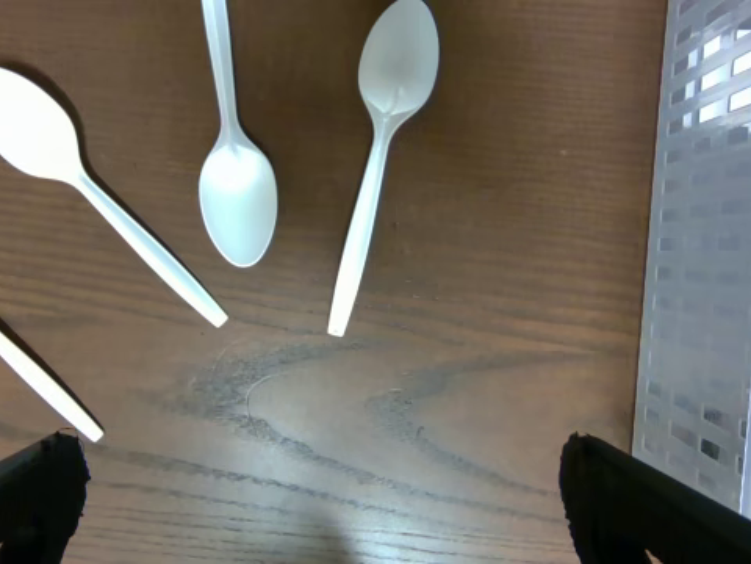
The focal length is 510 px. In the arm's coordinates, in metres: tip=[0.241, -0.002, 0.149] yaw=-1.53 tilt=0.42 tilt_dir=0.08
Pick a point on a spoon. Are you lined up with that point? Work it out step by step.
Spoon: at (22, 119)
Spot straight below the gripper: (321, 339)
Error right in the image ≈ -0.146 m
Error up in the image ≈ 0.107 m
Image right, in the arm's axes = (cos(yaw), sin(yaw)) = (cos(-1.53), sin(-1.53)) = (0.041, -0.999)
Image up, in the arm's axes = (-sin(yaw), cos(yaw)) = (0.999, 0.041)
Move = error right · image right + error up · image up = -0.146 · (0.041, -0.999) + 0.107 · (0.999, 0.041) = (0.101, 0.150) m
New position = tip + move = (0.241, -0.002) + (0.101, 0.150) = (0.342, 0.148) m
Distance to move = √(0.101² + 0.150²) = 0.181 m
Lined up (within 0.02 m)? 0.181 ≥ 0.02, so no
